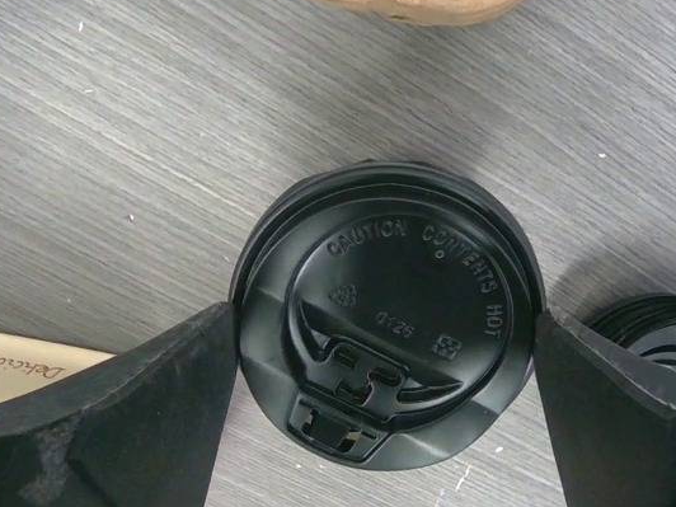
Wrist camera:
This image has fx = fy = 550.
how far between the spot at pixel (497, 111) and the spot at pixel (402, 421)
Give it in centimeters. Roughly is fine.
14 centimeters
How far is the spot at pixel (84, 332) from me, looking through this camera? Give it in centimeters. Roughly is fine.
27 centimeters
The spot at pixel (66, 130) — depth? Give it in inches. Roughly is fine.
10 inches
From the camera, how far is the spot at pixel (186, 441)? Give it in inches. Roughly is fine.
5 inches
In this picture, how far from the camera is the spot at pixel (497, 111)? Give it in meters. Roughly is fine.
0.22 meters
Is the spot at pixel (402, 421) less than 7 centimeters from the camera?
no
